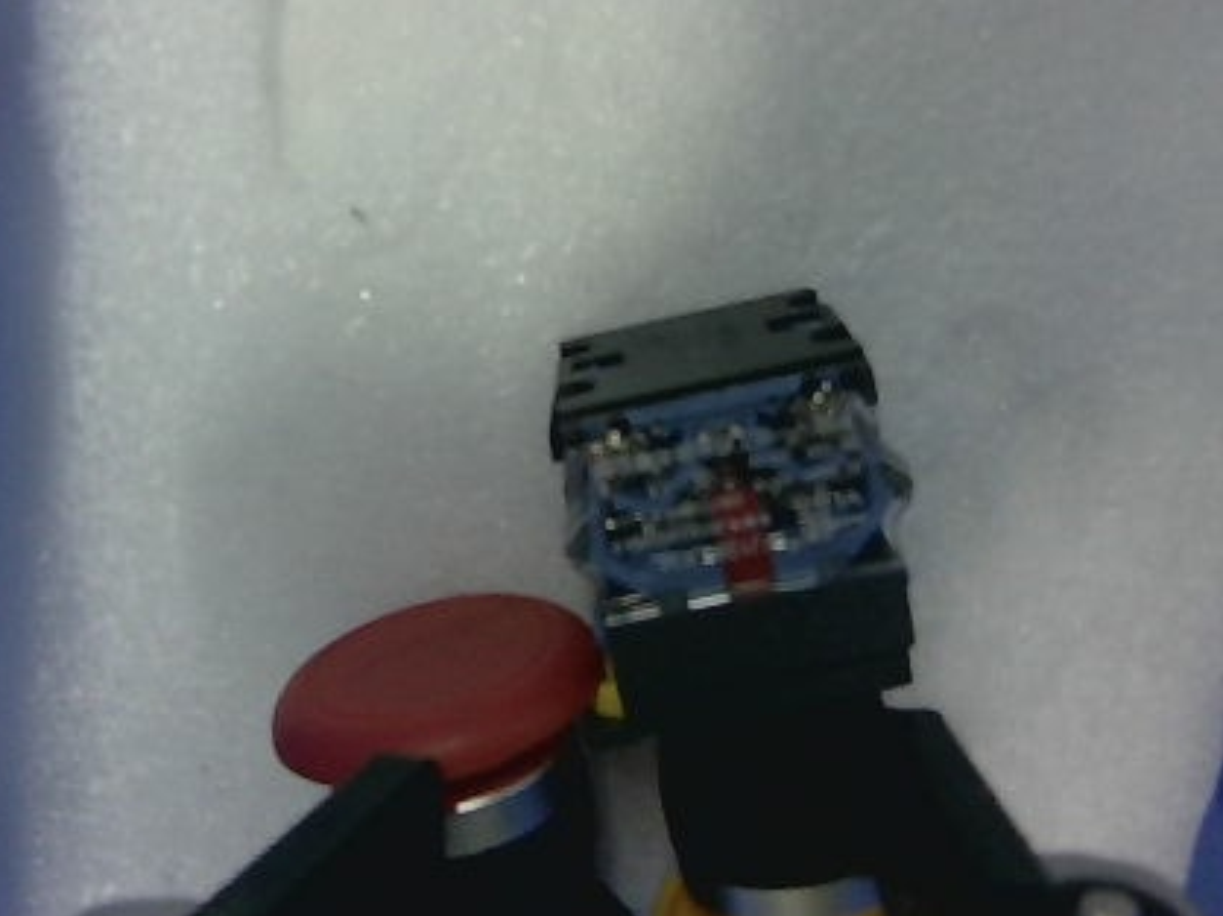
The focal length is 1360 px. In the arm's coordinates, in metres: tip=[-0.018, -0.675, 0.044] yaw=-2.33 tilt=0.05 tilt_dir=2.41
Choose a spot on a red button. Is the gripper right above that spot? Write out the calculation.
Red button: at (475, 686)
Spot straight below the gripper: (636, 784)
Gap right in the picture ≈ -0.019 m
Gap up in the picture ≈ 0.011 m
Picture right, in the arm's axes = (cos(yaw), sin(yaw)) = (cos(-2.33), sin(-2.33)) = (-0.688, -0.725)
Picture up, in the arm's axes = (-sin(yaw), cos(yaw)) = (0.725, -0.688)
Move = gap right × picture right + gap up × picture up = -0.019 × (-0.688, -0.725) + 0.011 × (0.725, -0.688) = (0.021, 0.006) m
Target = tip + move = (-0.018, -0.675) + (0.021, 0.006) = (0.003, -0.669) m
Length of the move = √(0.021² + 0.006²) = 0.022 m
Lined up (within 0.02 m)? 0.022 ≥ 0.02, so no
